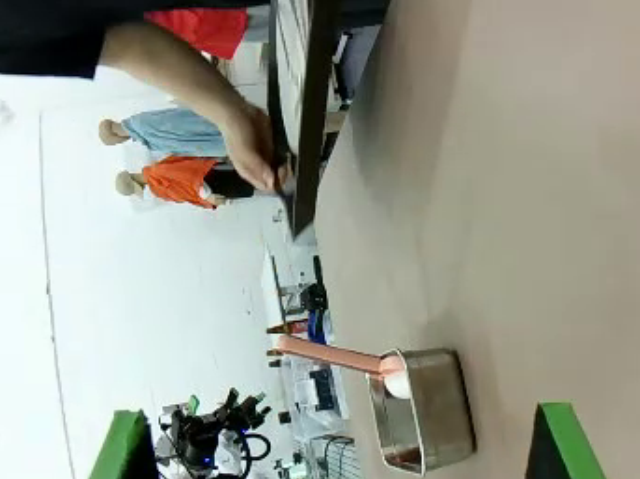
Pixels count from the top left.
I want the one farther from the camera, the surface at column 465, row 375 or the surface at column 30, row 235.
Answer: the surface at column 30, row 235
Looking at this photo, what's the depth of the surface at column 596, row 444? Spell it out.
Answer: thirty-nine centimetres
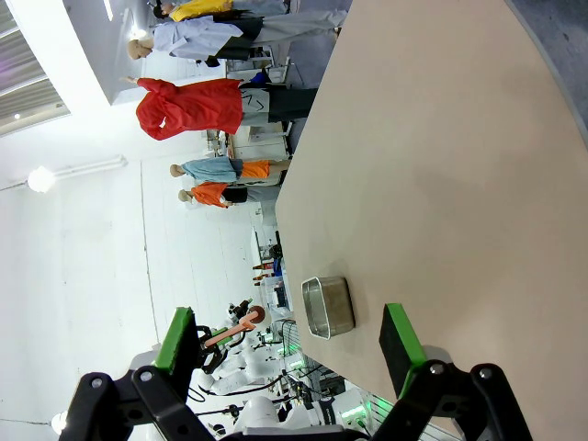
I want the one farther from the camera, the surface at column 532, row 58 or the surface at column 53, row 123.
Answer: the surface at column 53, row 123
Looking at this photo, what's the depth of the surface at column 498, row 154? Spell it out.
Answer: twenty-three centimetres
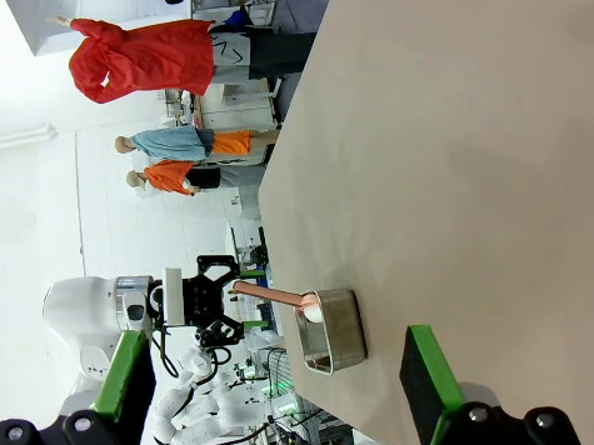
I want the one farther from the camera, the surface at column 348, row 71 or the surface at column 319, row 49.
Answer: the surface at column 319, row 49
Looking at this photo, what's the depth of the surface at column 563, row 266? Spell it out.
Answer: twenty-five centimetres
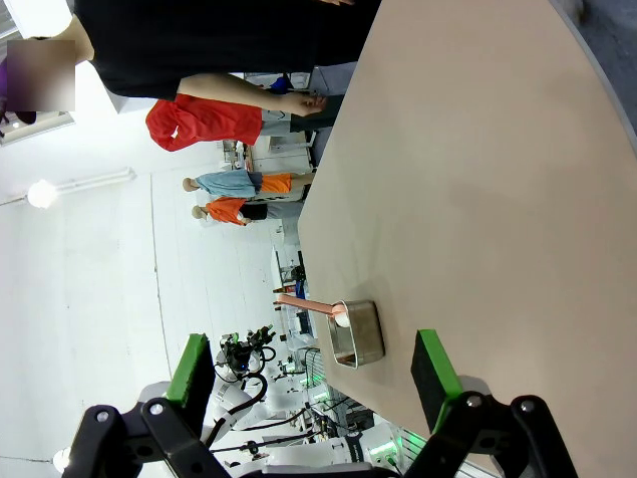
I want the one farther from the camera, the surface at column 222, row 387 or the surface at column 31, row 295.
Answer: the surface at column 31, row 295
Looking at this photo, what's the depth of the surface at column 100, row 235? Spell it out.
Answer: four hundred eighty-nine centimetres
